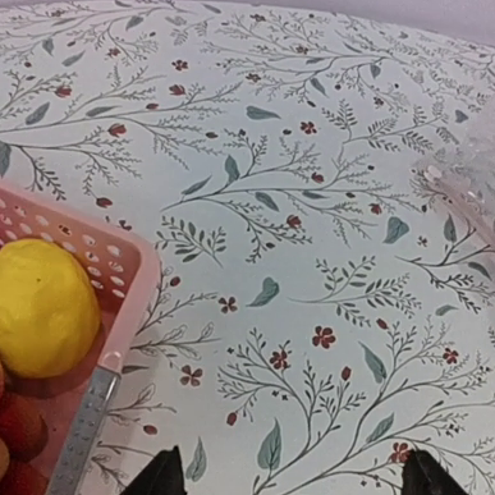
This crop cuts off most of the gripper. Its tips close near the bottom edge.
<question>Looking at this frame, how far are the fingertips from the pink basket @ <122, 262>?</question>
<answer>About 155 millimeters</answer>
